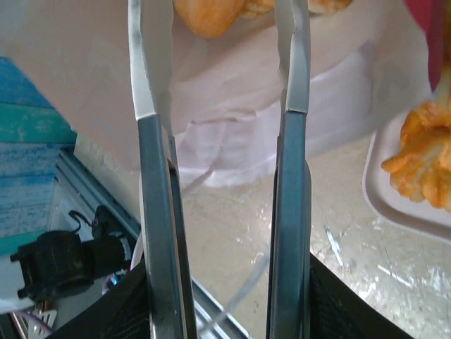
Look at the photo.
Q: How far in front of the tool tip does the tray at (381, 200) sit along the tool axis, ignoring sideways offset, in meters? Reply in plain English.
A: Ignoring sideways offset, the tray at (381, 200) is ahead of the fingertips along the gripper's axis by 0.12 meters.
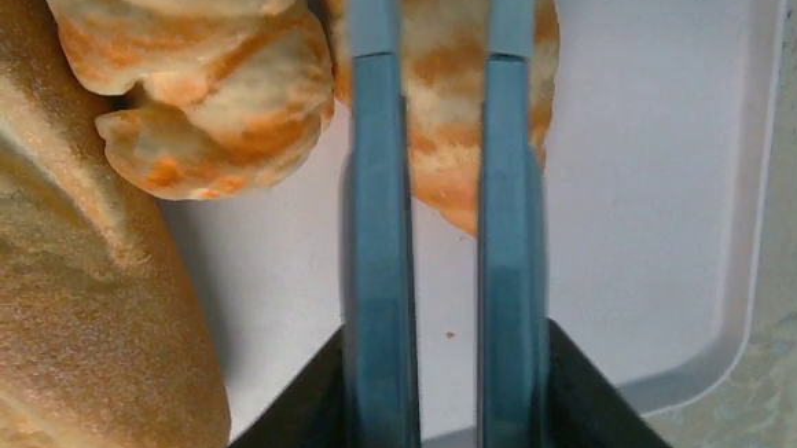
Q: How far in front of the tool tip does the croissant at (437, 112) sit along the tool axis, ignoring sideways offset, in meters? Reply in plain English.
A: Ignoring sideways offset, the croissant at (437, 112) is ahead of the fingertips along the gripper's axis by 0.06 meters.
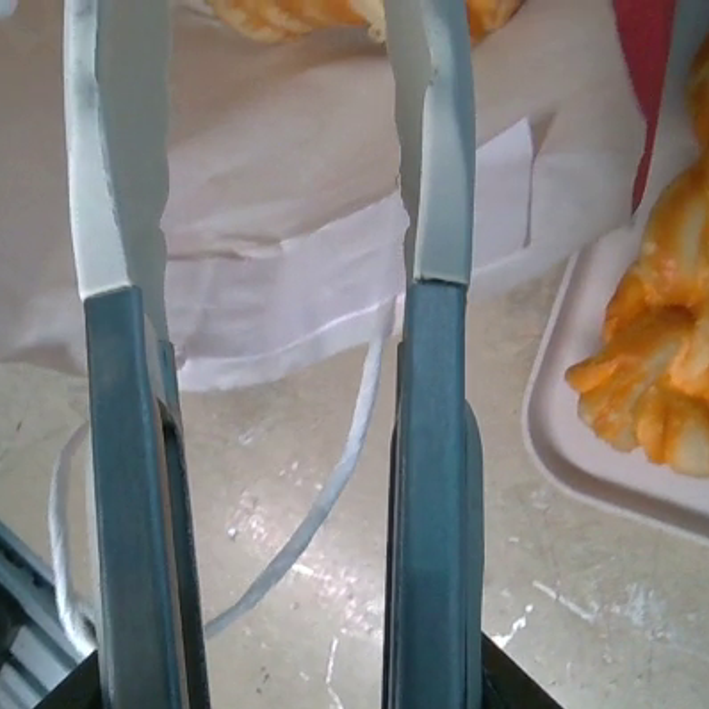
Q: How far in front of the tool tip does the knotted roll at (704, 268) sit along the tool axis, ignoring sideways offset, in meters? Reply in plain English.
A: Ignoring sideways offset, the knotted roll at (704, 268) is ahead of the fingertips along the gripper's axis by 0.17 meters.
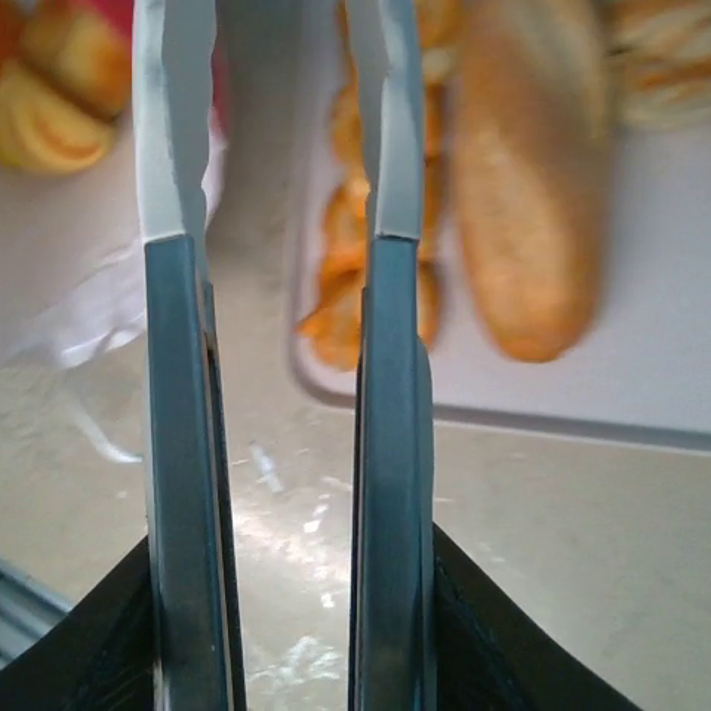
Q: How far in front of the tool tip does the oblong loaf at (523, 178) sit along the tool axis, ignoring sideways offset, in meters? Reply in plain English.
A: Ignoring sideways offset, the oblong loaf at (523, 178) is ahead of the fingertips along the gripper's axis by 0.19 meters.
